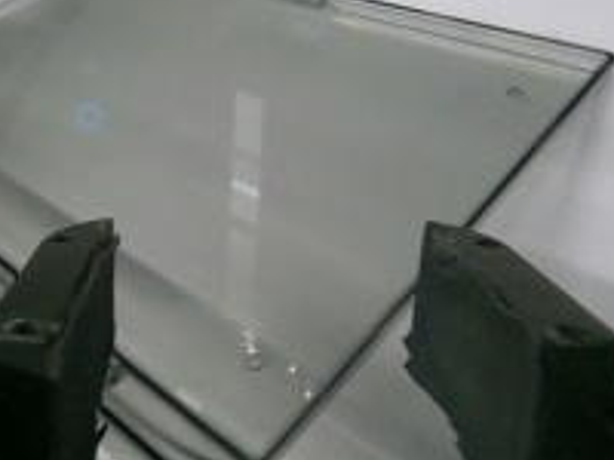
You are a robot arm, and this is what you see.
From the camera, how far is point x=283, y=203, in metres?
0.17 metres.
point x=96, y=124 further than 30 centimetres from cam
No.
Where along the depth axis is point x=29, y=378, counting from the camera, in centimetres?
7 centimetres.
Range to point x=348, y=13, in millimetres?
197 millimetres.
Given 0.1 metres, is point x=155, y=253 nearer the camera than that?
No.
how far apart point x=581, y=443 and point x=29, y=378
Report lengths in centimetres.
6 centimetres.
